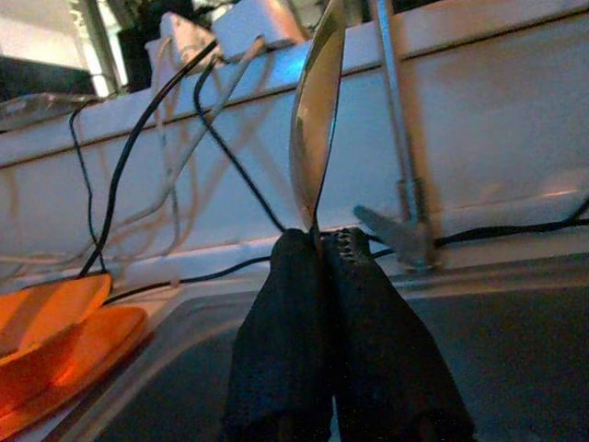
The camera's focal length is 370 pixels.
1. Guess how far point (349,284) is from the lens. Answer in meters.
0.074
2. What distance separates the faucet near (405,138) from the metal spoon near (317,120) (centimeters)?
24.0
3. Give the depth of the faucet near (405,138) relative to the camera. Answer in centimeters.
32.5
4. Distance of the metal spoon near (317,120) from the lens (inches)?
4.1
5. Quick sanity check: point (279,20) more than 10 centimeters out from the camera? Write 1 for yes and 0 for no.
1
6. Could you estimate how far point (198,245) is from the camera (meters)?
0.476
